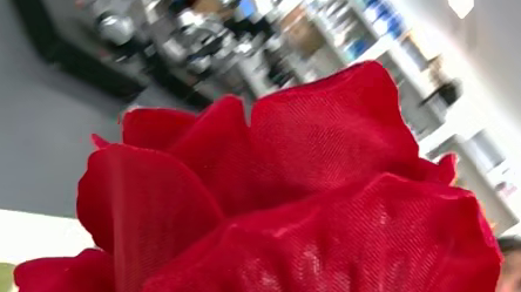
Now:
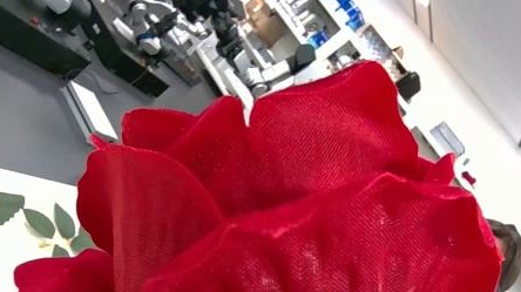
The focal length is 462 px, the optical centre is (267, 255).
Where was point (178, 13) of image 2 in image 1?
[227, 34]
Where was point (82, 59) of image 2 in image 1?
[139, 84]
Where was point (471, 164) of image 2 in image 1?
[510, 173]
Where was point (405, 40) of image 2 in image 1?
[443, 50]
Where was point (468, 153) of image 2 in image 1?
[508, 161]
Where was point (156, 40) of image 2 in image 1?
[203, 60]
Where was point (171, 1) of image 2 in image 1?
[221, 23]
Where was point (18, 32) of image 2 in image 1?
[85, 64]
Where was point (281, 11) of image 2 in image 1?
[318, 23]
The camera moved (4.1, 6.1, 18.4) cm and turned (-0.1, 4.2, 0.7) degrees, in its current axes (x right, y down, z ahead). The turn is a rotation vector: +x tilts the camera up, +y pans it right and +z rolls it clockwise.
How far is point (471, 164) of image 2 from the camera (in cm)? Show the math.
In image 1: (510, 173)
Lens distortion: small
Without the rotation = (510, 173) rotated by (0.1, -4.2, -0.7) degrees = (467, 172)
Disparity in y = 172 - 164 = 8 px, too small to triangulate
Depth ~ 561.3 cm
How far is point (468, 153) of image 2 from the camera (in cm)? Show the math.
In image 1: (508, 161)
Lens distortion: small
Without the rotation = (508, 161) rotated by (0.1, -4.2, -0.7) degrees = (465, 161)
Disparity in y = 161 - 153 = 8 px, too small to triangulate
Depth ~ 562.6 cm
